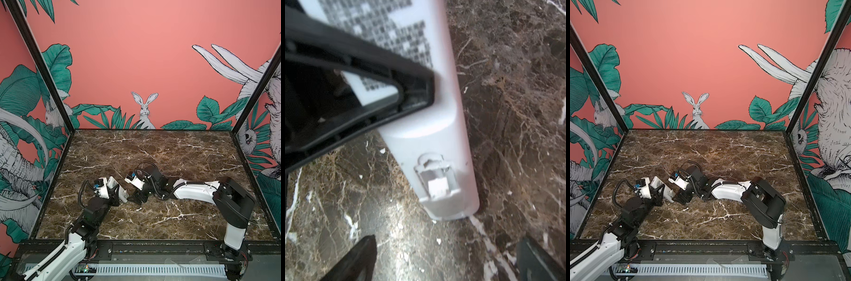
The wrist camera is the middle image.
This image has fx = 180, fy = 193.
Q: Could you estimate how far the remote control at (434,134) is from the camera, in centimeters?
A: 9.5 centimeters
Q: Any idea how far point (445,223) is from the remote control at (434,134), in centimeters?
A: 10.6 centimeters
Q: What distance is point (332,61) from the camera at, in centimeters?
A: 6.5 centimeters
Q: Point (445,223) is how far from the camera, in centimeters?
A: 16.6 centimeters
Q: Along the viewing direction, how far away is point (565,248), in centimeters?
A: 12.9 centimeters
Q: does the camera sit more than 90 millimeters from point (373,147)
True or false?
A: true
